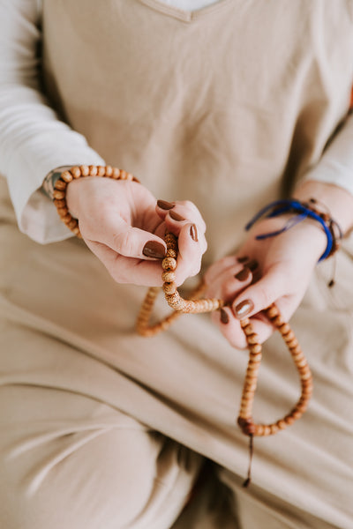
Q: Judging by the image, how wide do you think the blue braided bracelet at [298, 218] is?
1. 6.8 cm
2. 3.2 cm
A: 1. 6.8 cm
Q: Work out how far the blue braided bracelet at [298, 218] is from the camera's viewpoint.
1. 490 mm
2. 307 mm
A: 1. 490 mm
